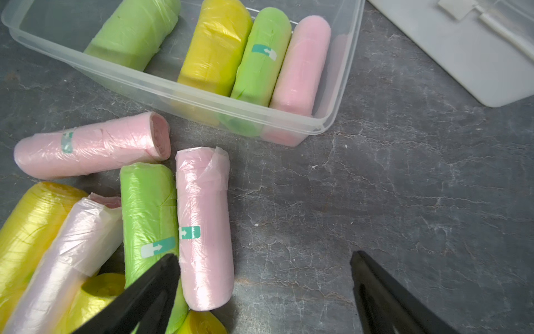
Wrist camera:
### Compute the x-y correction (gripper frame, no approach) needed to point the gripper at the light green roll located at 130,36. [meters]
Left: 0.156 m; up: 0.113 m

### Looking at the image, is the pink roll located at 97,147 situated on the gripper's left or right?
Left

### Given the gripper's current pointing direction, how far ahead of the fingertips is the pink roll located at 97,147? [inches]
4.3 in

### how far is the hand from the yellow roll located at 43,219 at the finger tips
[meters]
0.222 m

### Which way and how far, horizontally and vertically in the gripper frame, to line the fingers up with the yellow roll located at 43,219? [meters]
Left: 0.207 m; down: 0.036 m

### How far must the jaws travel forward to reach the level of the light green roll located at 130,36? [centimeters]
19.1 cm

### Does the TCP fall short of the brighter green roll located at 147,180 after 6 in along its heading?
No

